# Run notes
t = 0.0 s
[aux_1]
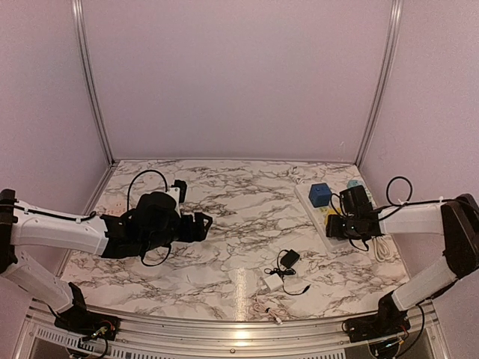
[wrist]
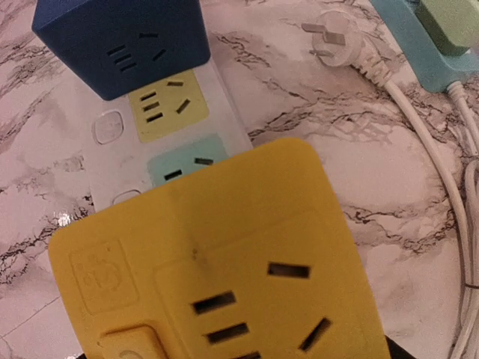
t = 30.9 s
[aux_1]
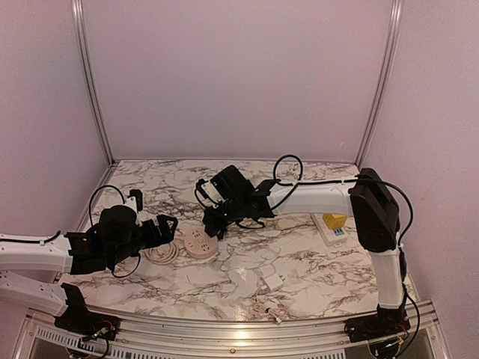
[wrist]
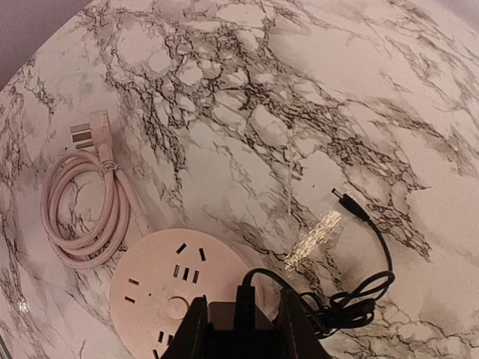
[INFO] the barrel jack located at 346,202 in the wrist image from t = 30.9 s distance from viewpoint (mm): 169
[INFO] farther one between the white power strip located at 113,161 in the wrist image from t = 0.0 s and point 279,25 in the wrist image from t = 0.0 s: point 279,25 in the wrist image from t = 0.0 s
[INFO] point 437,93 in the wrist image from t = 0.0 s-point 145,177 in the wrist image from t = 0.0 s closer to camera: point 145,177 in the wrist image from t = 0.0 s
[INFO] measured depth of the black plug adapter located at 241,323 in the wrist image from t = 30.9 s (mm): 82
